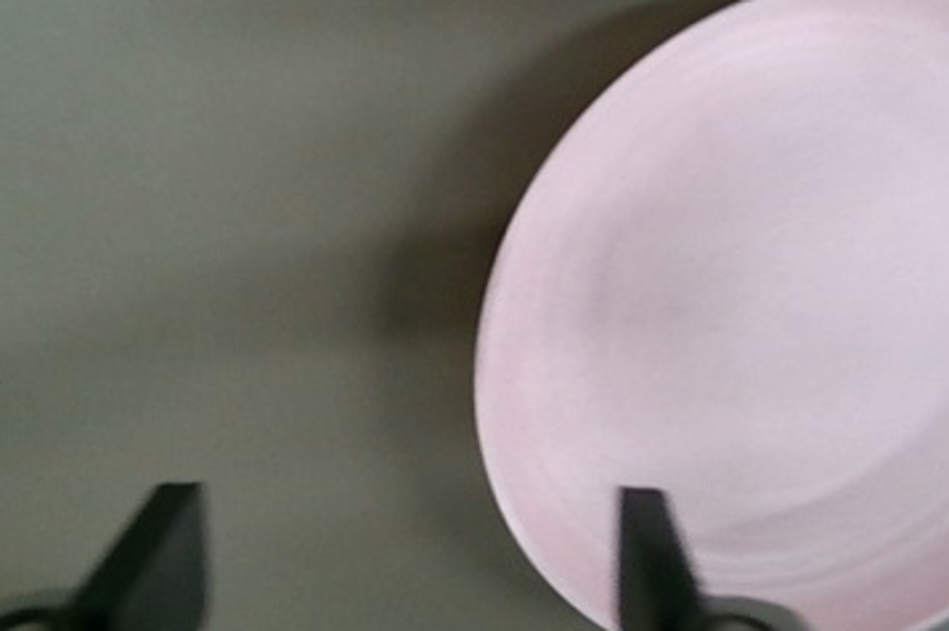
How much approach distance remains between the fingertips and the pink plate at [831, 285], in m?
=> 0.139 m
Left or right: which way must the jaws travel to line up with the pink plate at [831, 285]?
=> right
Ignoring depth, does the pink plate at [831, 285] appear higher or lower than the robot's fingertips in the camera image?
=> higher
